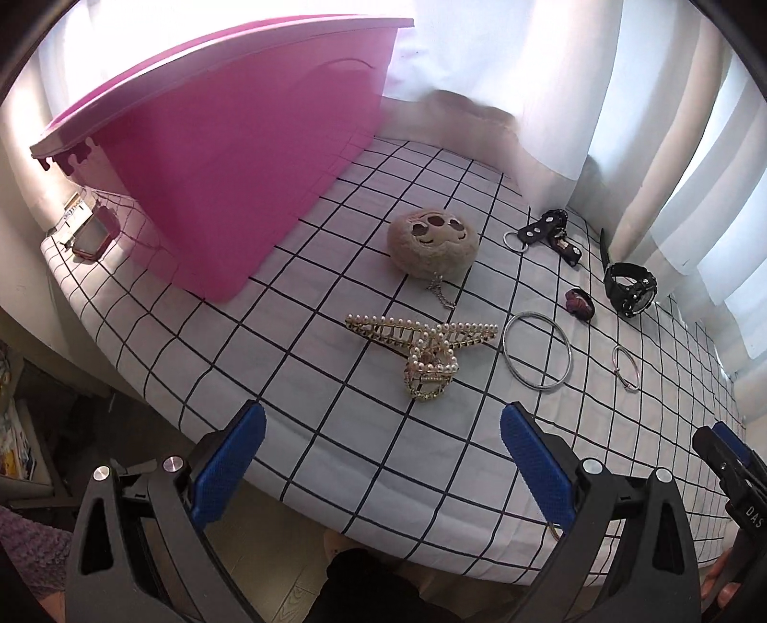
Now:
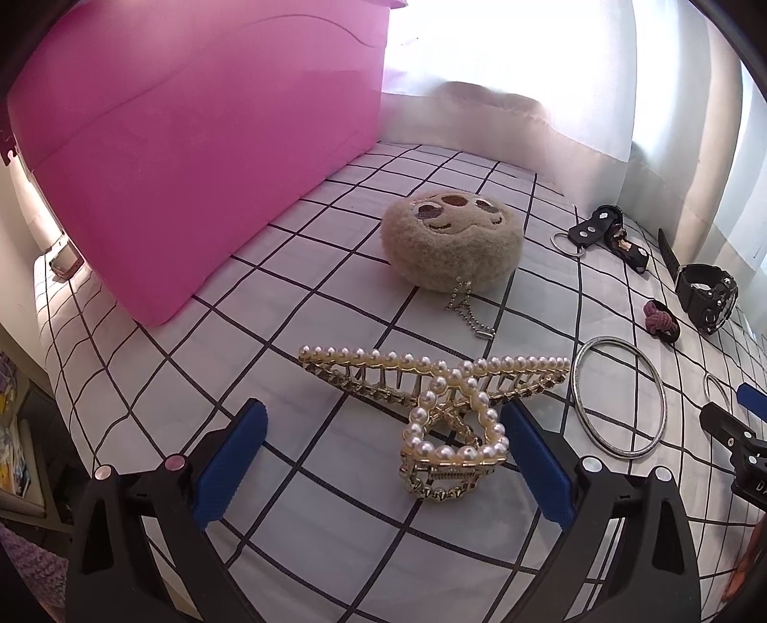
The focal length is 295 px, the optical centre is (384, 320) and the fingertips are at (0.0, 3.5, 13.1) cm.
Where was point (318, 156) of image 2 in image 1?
[333, 163]
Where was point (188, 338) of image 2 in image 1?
[253, 309]
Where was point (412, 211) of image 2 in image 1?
[408, 229]
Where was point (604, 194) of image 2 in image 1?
[555, 200]
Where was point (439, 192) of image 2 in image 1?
[426, 212]
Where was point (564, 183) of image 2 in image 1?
[523, 187]
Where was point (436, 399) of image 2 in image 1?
[422, 344]
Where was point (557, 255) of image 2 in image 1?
[505, 250]
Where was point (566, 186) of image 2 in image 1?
[525, 190]
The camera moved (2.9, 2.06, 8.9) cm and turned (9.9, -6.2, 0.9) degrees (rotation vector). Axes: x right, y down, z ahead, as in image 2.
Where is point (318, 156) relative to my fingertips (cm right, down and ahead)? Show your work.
Same point in image 1: (333, 163)
Lens distortion: large, but it mostly cancels out here
Without the rotation = (333, 163) rotated by (-9.9, 6.2, -0.9) degrees = (366, 225)
Shift in y = 225 - 156 = 69 px
Pixels from centre = 225 - 320 = -95 px
Depth = (focal length * move down - pixels from centre * move ahead) / shift = (295 * 2.06 - (-95) * 8.9) / 69 = (607.7 - (-845.5)) / 69 = 1453.2 / 69 = 21.1 cm
Right of the camera ≈ -5.4 cm
Down from the camera ≈ -13.5 cm
From the fingertips = (right, down, depth) - fingertips = (-5.4, -13.5, 21.1) - (0.0, 3.5, 13.1) = (-5.4, -17.0, 8.0) cm
Is that point where the fingertips would close? no
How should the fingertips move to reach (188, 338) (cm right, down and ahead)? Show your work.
Same point in image 1: (253, 309)
Lens distortion: too large to triangulate
Depth ≈ 13.6 cm
Right of the camera ≈ -10.8 cm
Down from the camera ≈ 1.0 cm
From the fingertips = (right, down, depth) - fingertips = (-10.8, 1.0, 13.6) - (0.0, 3.5, 13.1) = (-10.8, -2.5, 0.5) cm
Is that point where the fingertips would close? no
